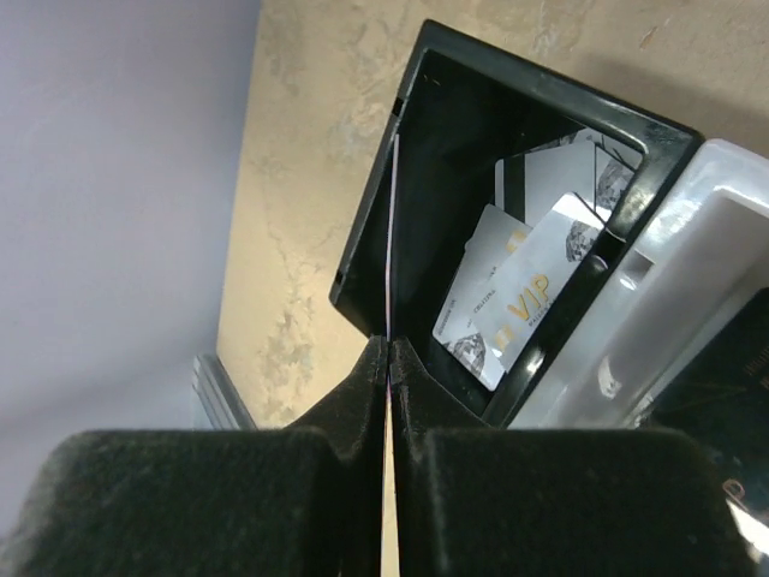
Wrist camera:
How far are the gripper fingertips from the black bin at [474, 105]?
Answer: 12.3 cm
